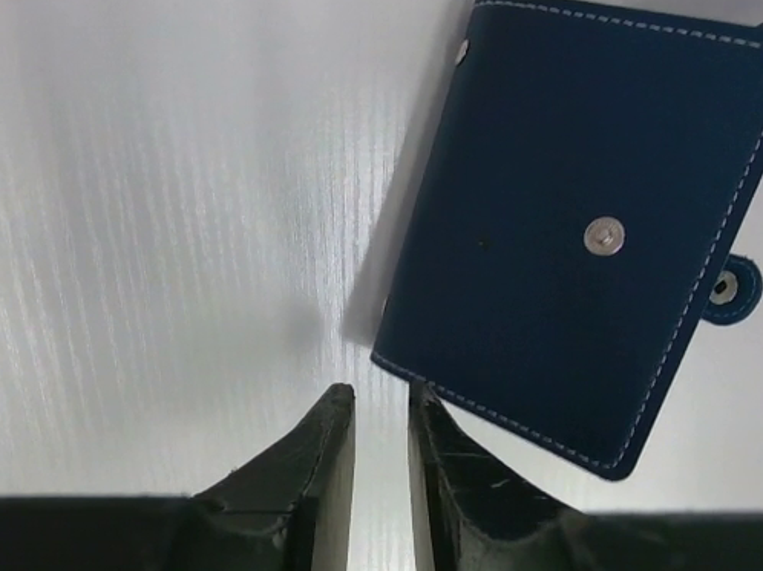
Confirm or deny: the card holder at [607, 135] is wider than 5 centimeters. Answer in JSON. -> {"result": true}
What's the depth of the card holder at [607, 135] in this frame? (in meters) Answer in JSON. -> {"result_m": 0.142}
